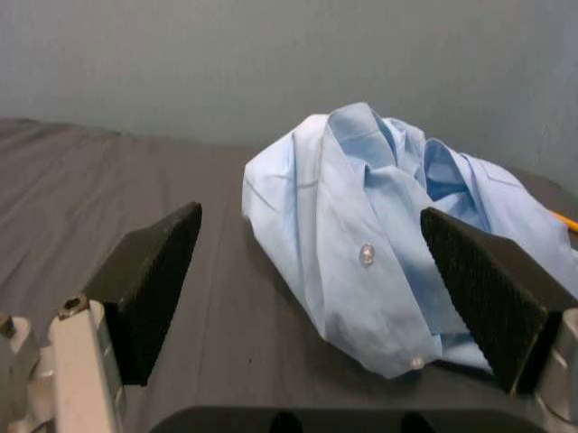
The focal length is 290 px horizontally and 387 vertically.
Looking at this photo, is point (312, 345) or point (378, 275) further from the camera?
point (312, 345)

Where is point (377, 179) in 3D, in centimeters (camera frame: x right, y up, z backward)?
(7.2, 2.3, -23.3)

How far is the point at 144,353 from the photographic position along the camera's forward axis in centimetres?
8.2

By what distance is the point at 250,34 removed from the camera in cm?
56.2

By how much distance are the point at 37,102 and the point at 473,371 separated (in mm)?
788

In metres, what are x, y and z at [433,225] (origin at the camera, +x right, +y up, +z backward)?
(0.058, -0.002, -0.116)

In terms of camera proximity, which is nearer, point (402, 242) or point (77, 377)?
point (77, 377)

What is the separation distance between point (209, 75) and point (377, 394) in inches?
20.40

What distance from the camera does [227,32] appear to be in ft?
1.824

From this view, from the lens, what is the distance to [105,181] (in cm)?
43.6

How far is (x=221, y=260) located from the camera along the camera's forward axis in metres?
0.352

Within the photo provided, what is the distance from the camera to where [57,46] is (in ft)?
1.772

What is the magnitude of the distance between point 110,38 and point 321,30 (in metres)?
0.397

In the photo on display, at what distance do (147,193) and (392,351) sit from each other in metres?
0.361

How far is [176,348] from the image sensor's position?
270mm

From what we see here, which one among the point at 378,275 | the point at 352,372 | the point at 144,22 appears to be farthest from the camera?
the point at 144,22

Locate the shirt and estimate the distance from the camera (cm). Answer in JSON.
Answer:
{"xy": [361, 226], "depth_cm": 21.9}

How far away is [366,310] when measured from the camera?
22.9cm
